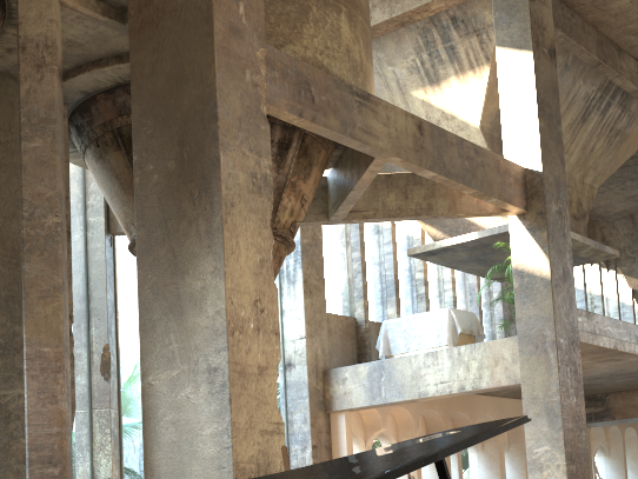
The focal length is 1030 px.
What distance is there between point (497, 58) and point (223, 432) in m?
9.07

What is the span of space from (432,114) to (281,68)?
7.06 metres

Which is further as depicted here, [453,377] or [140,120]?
[453,377]

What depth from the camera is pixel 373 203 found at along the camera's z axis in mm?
14854

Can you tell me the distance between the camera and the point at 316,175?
12.9m

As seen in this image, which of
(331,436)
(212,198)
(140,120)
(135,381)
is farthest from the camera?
(135,381)

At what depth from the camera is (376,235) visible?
5885cm

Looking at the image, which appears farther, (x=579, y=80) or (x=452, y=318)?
(x=579, y=80)

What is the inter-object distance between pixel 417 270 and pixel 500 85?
547 cm

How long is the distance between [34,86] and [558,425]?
8071 millimetres

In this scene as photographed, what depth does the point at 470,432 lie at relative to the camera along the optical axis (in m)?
1.83

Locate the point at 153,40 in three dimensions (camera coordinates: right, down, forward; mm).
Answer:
(-1435, -1714, 9675)

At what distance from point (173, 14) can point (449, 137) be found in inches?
194

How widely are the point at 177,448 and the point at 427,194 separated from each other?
7.19m

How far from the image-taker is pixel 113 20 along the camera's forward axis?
34.3ft

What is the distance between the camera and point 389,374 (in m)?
16.4

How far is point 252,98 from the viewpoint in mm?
9337

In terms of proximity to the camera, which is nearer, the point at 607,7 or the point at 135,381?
the point at 607,7

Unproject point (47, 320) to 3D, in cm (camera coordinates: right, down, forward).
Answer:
(-229, 70, 900)

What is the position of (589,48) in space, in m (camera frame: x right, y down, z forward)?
(4.42, -3.08, 17.24)

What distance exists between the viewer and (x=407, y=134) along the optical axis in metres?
12.7

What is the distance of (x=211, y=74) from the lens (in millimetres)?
9092

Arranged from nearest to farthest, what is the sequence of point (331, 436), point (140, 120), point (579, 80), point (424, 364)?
point (140, 120) → point (424, 364) → point (331, 436) → point (579, 80)
